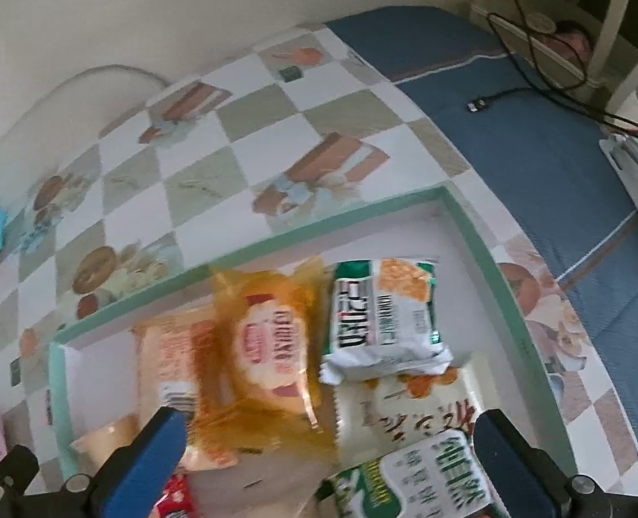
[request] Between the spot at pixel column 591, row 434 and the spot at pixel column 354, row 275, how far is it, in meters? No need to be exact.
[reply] 0.18
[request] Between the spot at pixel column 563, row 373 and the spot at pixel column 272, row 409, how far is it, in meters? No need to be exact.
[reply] 0.17
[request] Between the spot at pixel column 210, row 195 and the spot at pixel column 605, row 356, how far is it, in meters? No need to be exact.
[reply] 0.31
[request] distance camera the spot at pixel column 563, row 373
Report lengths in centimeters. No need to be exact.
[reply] 16
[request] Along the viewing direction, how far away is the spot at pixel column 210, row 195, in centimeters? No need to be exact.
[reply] 26
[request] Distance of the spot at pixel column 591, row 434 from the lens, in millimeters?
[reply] 143
